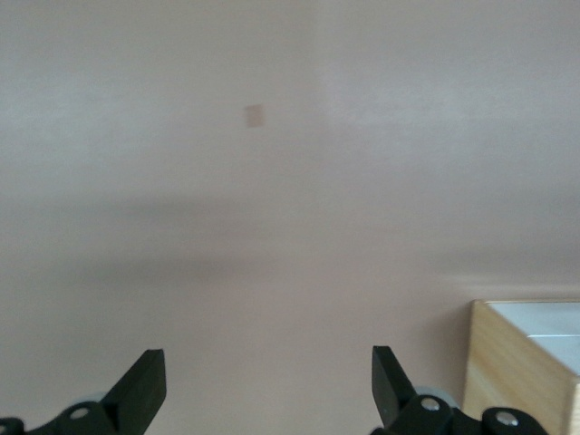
The cabinet at (x=530, y=359) to the point at (x=312, y=323), how far, in millimeters? Number only.
=> 291
The cabinet at (x=530, y=359) or the point at (x=40, y=127): which one is farther away from the camera?
=> point at (x=40, y=127)
How far do you reckon the point at (x=169, y=34) is from the point at (x=40, y=127), in millimeters? Number only.
=> 226
